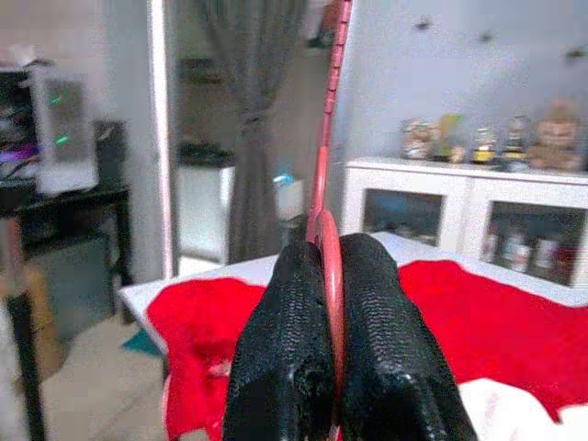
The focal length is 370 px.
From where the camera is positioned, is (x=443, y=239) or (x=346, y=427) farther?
(x=443, y=239)

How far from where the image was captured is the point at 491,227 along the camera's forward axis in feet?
3.576

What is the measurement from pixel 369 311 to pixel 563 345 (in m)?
0.569

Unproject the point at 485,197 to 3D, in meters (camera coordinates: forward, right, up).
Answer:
(1.050, 0.548, 0.058)

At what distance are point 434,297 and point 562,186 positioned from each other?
619mm

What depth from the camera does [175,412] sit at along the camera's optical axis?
1.171 feet

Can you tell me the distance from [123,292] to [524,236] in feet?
3.499

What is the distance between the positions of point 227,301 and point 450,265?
501 millimetres

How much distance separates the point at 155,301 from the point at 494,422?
44.6cm

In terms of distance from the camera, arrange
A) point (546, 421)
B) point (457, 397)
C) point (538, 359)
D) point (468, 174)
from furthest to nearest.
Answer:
point (468, 174)
point (538, 359)
point (546, 421)
point (457, 397)

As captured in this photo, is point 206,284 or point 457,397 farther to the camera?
point 206,284

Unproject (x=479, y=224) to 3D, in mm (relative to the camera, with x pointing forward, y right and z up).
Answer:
(1067, 538, -21)

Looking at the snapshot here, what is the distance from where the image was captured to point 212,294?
0.575 metres

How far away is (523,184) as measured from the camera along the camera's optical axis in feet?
3.308

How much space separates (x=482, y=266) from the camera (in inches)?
32.32

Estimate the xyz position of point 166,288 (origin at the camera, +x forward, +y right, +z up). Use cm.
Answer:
(57.7, -19.8, -11.2)

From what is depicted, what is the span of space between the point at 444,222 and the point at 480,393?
851 mm

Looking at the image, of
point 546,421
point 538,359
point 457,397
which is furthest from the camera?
point 538,359

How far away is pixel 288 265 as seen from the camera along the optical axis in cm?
7.7

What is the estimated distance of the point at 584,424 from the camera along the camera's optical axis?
1.004 ft

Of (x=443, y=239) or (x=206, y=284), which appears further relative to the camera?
(x=443, y=239)

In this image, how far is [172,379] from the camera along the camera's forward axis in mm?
386

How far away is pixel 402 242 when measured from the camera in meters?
0.954
